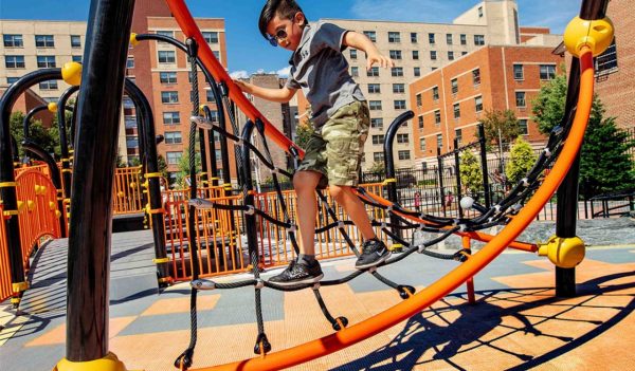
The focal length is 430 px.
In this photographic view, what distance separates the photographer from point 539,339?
270cm

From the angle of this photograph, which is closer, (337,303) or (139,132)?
(337,303)

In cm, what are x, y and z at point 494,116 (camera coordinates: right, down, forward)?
(1649, -640, 4044)

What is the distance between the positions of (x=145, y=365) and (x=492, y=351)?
7.20 ft

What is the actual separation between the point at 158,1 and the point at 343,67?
58.0 metres

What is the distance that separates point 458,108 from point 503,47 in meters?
7.73

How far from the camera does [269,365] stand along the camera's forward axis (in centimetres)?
195

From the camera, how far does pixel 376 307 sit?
150 inches

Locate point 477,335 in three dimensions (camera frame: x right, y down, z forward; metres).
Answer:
(1.06, 0.99, 2.88)

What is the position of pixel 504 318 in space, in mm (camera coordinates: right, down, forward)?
(1354, 967, 3152)

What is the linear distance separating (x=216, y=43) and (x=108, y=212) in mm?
53503

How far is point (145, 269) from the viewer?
18.1 feet

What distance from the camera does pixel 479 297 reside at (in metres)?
3.81

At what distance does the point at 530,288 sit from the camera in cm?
395

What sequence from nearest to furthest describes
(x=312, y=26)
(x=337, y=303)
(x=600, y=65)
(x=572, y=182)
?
(x=312, y=26)
(x=572, y=182)
(x=337, y=303)
(x=600, y=65)

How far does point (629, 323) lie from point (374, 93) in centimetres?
5693

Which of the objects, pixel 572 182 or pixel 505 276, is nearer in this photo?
pixel 572 182

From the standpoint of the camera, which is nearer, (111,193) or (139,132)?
(111,193)

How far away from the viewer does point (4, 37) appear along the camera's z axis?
52.5m

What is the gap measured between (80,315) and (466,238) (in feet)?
9.35

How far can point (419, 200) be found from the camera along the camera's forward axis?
1950 cm

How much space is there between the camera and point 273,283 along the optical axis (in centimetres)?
225

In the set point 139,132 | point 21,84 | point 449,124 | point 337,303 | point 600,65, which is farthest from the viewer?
point 449,124
